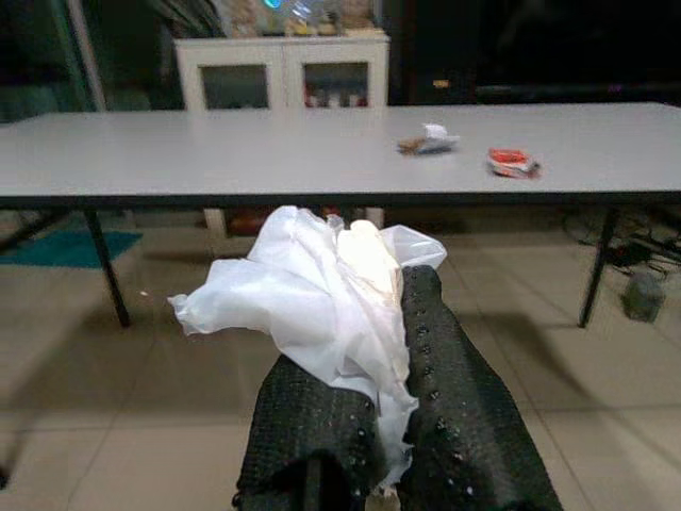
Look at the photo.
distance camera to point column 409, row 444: 6.1 centimetres
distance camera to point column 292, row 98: 149.1 centimetres
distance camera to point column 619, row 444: 98.3 centimetres
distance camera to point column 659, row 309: 140.8 centimetres
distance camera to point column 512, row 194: 57.6 centimetres
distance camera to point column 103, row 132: 96.3 centimetres
